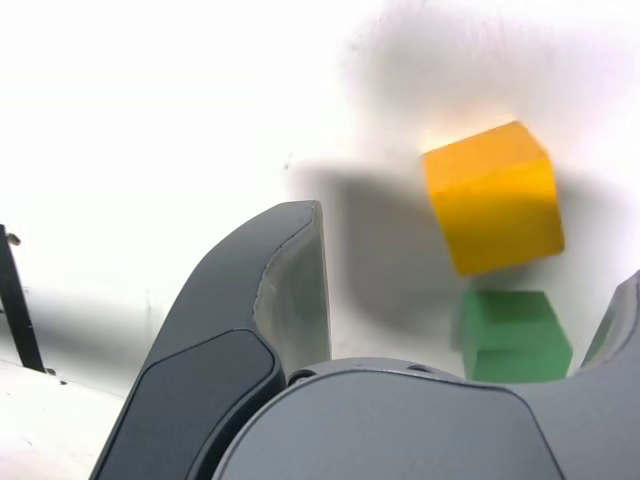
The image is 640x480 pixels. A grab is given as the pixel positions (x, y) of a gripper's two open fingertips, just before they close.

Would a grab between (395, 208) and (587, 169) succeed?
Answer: Yes

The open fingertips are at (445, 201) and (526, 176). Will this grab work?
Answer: No

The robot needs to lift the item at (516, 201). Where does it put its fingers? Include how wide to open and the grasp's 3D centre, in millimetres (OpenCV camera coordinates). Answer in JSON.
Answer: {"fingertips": [[412, 211], [566, 163]], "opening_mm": 63, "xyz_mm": [71, -22, 166]}

